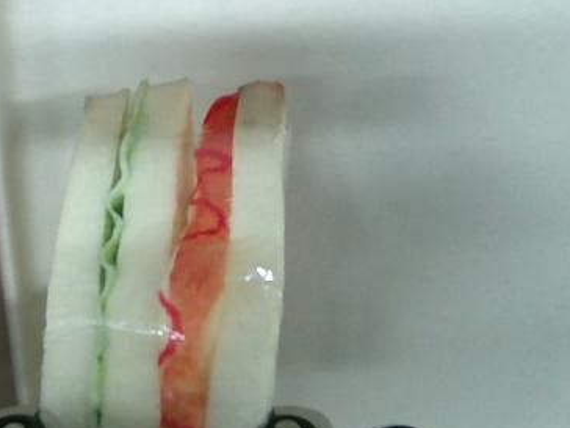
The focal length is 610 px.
Prompt: What distance separates the cream tray seen at (462, 35) from the camera? (in cm)
Response: Estimated at 18.8cm.

Prompt: Tell me how far into the scene the sandwich seen at (173, 268) sits, measured from the camera. (in cm)
Response: 11.4cm.

Prompt: What's the depth to the spot at (130, 409)? (in cm)
Response: It's 10.7cm away.

Prompt: Which of the spot at (517, 229) and the spot at (5, 152) is at the front, depth-wise?
Response: the spot at (5, 152)

Prompt: Is the spot at (464, 217) more in the foreground than the spot at (274, 176)?
Response: no

